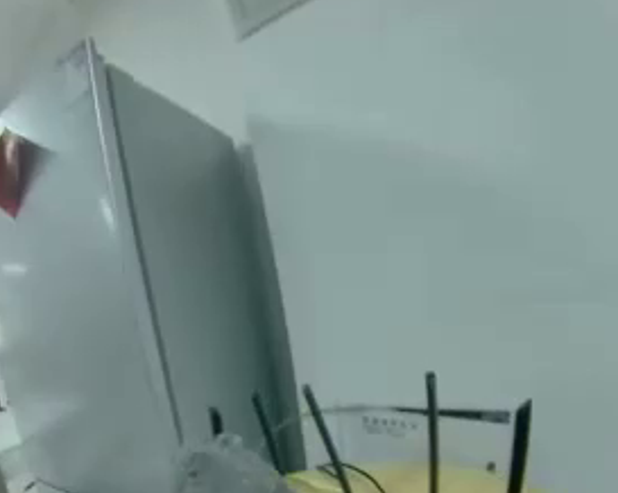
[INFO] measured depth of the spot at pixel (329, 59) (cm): 67.8
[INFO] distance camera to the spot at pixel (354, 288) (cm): 65.8
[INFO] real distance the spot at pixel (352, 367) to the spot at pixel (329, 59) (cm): 58.5
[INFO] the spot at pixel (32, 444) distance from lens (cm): 55.2
